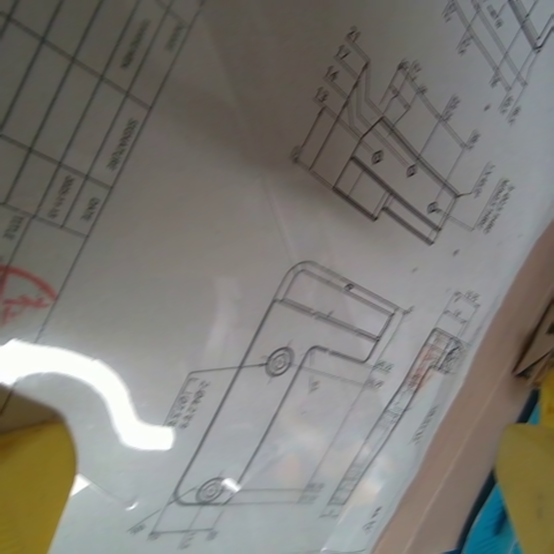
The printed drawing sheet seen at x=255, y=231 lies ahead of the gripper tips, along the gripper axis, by 0.026m.
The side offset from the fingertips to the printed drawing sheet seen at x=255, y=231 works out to 0.006m to the left.
